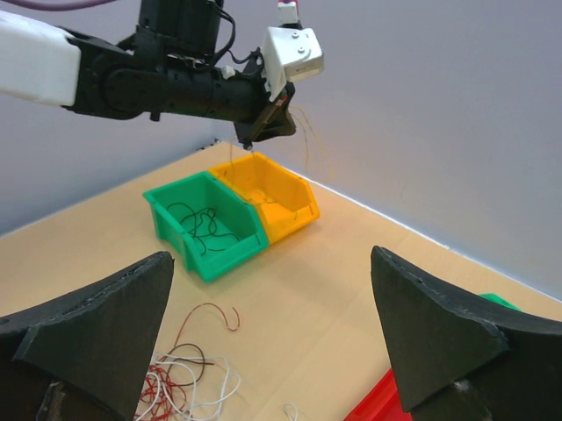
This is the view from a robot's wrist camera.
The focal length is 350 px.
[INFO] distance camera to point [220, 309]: 484 mm.
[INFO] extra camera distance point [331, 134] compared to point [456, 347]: 603 mm.
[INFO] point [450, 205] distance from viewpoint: 585 mm.
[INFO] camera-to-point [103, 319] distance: 92 mm.
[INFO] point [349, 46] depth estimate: 575 mm.
